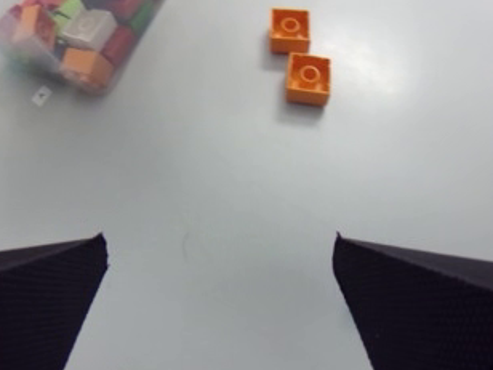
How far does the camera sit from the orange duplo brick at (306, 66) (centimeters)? The camera sees the orange duplo brick at (306, 66) at a depth of 25.7 cm.
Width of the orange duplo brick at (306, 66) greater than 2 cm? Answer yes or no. Yes.
